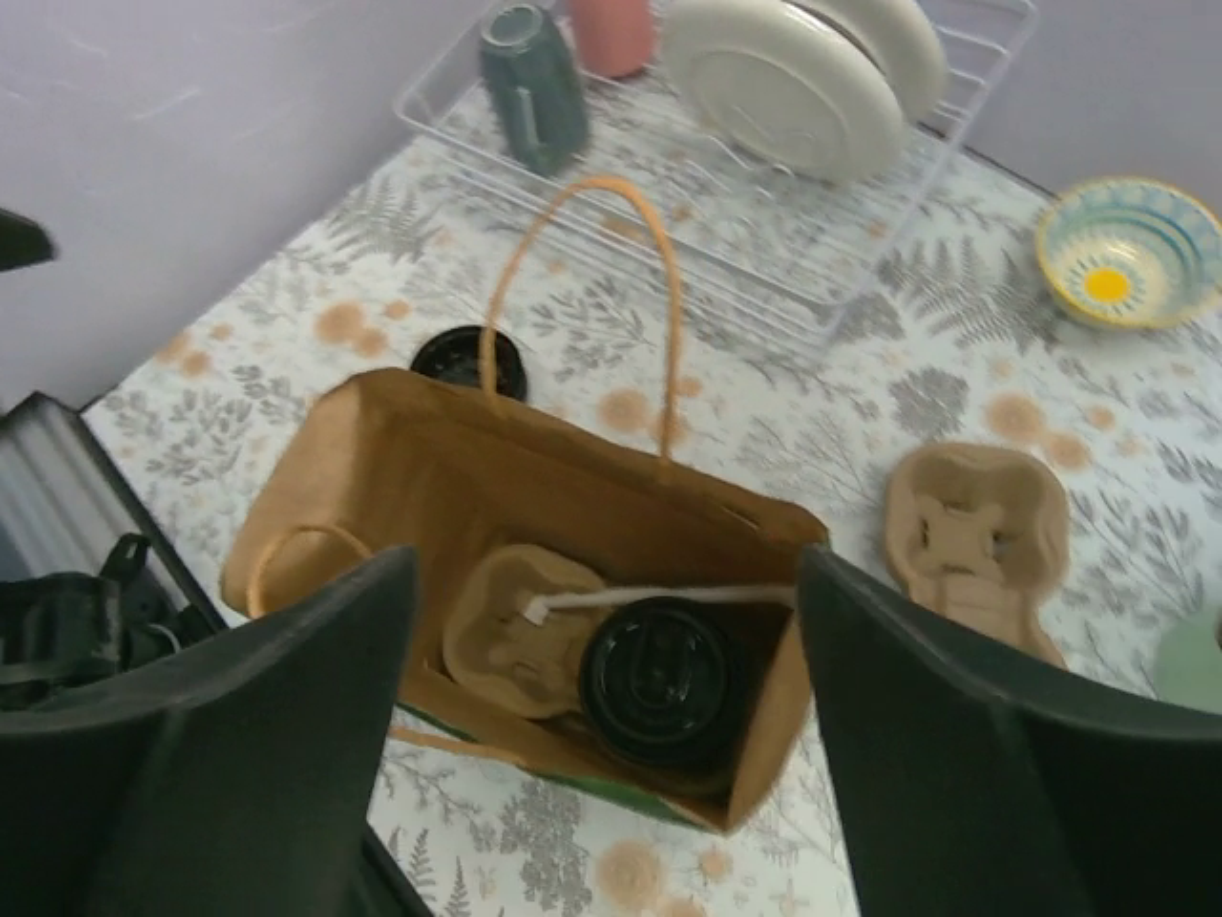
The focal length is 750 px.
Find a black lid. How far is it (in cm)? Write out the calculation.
Pixel: (663, 686)
Endpoints: (581, 678), (747, 687)
Span in the image = sqrt((747 - 581)^2 + (687 - 678)^2) = 166 px
Actual span: about 8.6 cm
Distance from the camera = focal length * actual span / span in the image = 750 * 8.6 / 166 = 38.9 cm
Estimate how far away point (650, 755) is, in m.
0.373
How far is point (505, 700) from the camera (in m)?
0.478
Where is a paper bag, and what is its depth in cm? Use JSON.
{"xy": [401, 457], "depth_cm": 36.2}
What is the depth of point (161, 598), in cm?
58.9
